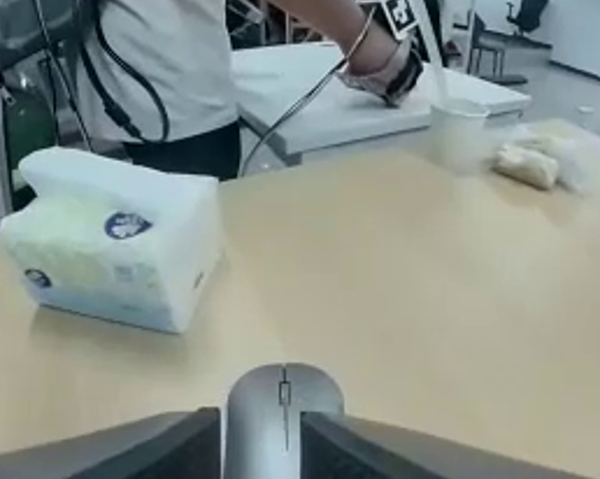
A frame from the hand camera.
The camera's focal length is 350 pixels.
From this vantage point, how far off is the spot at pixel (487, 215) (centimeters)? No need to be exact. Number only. 35
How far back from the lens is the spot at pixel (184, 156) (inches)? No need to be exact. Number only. 24
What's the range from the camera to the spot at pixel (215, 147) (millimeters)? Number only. 623
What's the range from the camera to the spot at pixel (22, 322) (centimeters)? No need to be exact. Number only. 23
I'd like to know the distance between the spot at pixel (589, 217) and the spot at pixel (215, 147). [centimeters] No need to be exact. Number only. 58
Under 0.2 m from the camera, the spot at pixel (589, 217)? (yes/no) no
